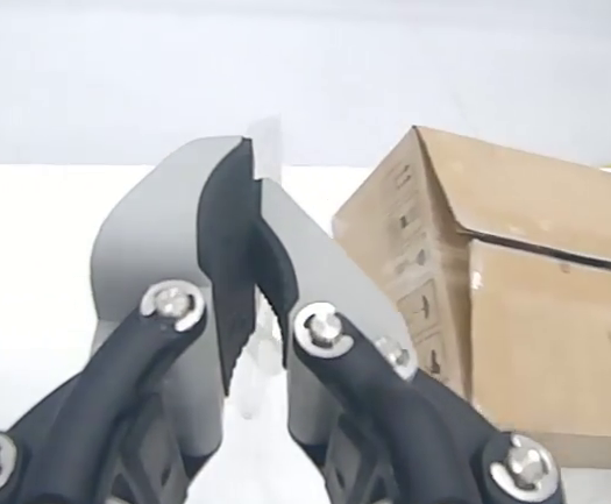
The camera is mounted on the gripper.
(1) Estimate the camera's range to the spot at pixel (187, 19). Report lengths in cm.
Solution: It's roughly 148.1 centimetres from the lens.
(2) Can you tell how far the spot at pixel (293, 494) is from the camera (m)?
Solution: About 0.474 metres from the camera.
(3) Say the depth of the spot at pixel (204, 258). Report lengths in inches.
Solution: 3.9 inches or so.
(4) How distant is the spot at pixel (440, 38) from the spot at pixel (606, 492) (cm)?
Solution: Just about 161.4 centimetres.
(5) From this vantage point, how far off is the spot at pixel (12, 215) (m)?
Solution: Looks like 0.456 metres.
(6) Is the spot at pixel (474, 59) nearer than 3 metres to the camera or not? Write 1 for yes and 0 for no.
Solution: 1
